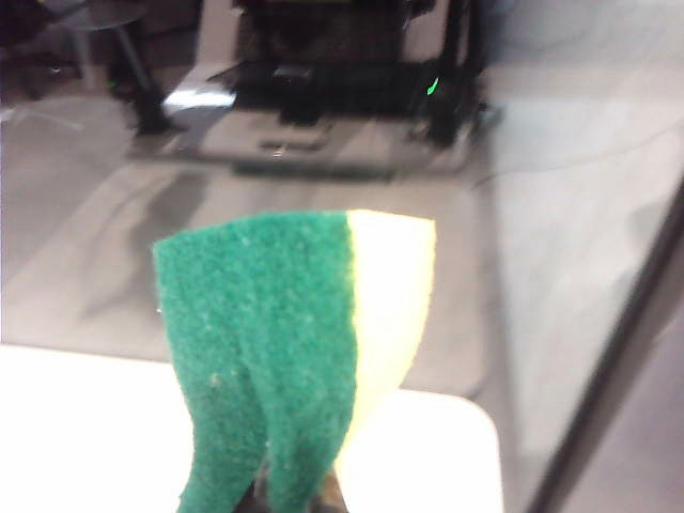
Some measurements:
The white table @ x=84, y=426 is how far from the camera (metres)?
The depth is 0.565 m.
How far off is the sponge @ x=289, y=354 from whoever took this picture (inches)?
I'd say 3.0 in.
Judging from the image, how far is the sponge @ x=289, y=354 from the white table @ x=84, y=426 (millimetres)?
Around 600 mm.
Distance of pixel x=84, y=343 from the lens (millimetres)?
I'd estimate 659 mm.
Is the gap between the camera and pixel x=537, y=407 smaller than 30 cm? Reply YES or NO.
NO
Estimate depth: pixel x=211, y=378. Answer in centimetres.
It's roughly 8.8 cm from the lens.
